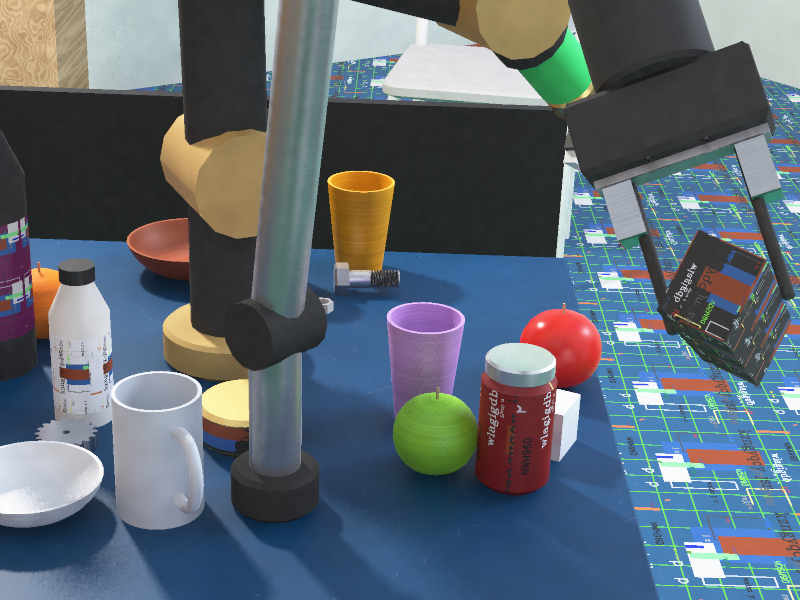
What distance is there between the bottle near column 80, row 346 and the cup near column 360, row 217? A rough figure will do. Roughly 425mm
What distance is there between the box near column 727, row 307 and the mug near column 158, row 449? A rough figure will do. Roughly 501mm
What distance is there between the spot at pixel column 67, row 480 and the spot at pixel column 116, row 285? A rough figure will do. Roughly 420mm
What distance is there between the spot at pixel column 400, row 419 and the spot at pixel column 39, row 314? A rough figure will do. Roughly 404mm
What distance is there between the spot at pixel column 301, row 470 and the spot at pixel column 642, row 106? A rough figure will do. Roughly 436mm
What's the distance to the spot at pixel column 258, row 366 from the camera position? A rough figure will do. Roughly 1044mm
Checking: how far is the mug near column 158, row 449 from my camera right now? A rough figure will do. Roughly 1054mm
